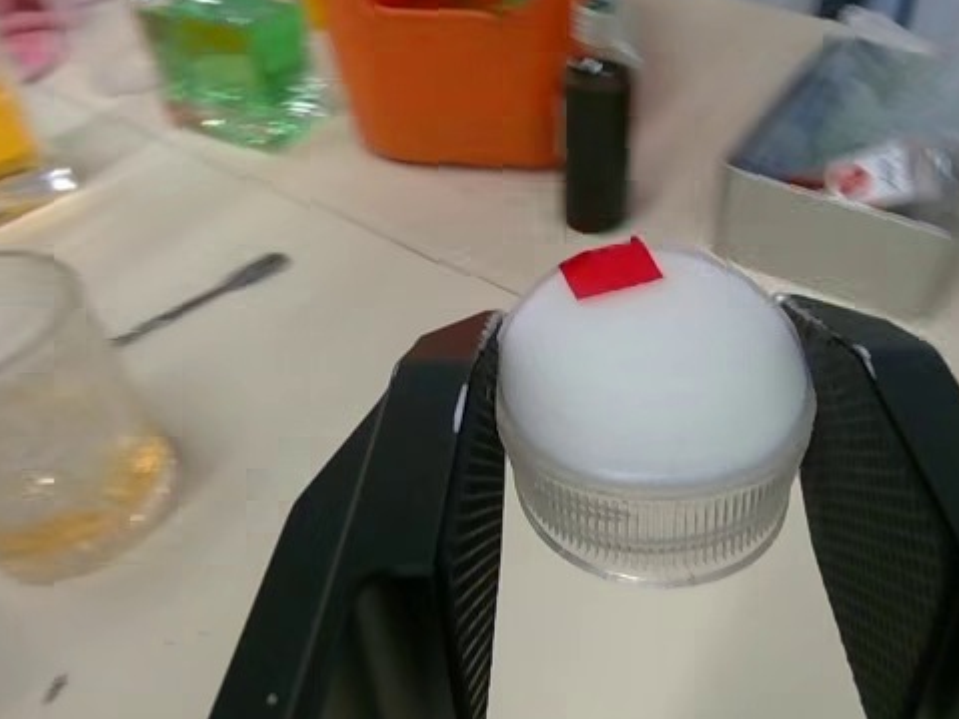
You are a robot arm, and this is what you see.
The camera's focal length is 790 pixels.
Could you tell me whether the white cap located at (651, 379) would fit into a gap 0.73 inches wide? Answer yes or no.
no
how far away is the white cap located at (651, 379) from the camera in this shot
3.2 inches
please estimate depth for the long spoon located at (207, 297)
15.2 inches
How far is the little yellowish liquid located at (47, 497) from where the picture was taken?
10.0 inches
